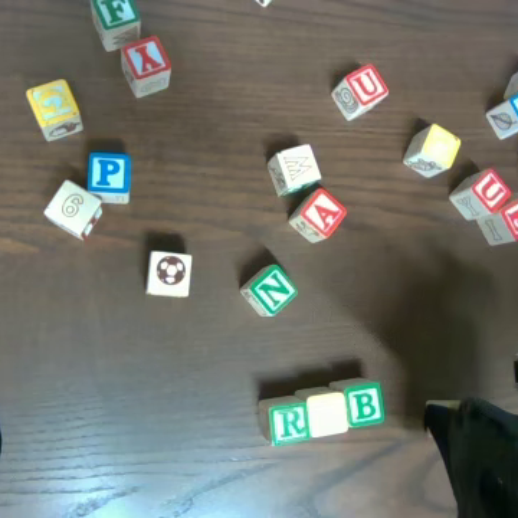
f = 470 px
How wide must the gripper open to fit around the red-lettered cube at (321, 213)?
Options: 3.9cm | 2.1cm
3.9cm
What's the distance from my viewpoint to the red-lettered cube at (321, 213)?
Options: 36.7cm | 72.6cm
36.7cm
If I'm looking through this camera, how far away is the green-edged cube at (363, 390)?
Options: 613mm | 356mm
356mm
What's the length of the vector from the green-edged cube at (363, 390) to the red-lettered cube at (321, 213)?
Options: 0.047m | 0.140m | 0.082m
0.140m
